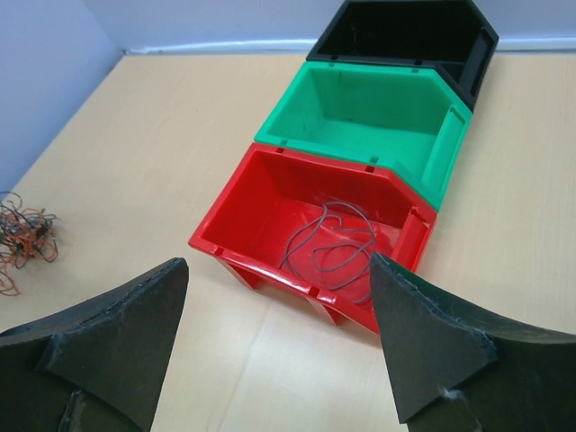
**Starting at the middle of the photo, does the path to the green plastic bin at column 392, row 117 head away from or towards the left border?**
away from

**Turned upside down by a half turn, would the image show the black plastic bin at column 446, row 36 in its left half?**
yes

